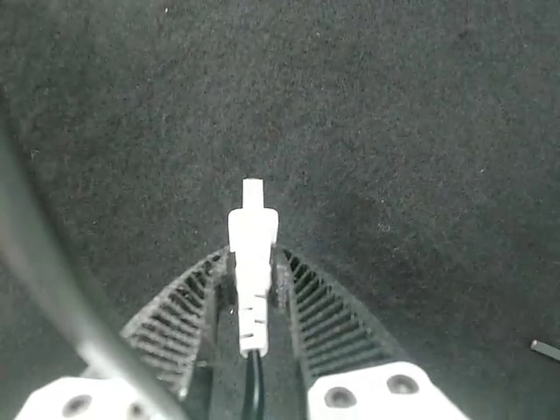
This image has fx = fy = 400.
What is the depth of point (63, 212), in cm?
18.6
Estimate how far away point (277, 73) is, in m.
0.193
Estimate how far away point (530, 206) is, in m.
0.186
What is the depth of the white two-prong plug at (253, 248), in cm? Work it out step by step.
Physical size: about 5.5 cm
Opposite edges: (253, 178), (253, 350)
Apparent size = 350 - 178 = 172 px
Distance from the camera = focal length * physical size / apparent size = 400 * 5.5 / 172 = 12.8 cm
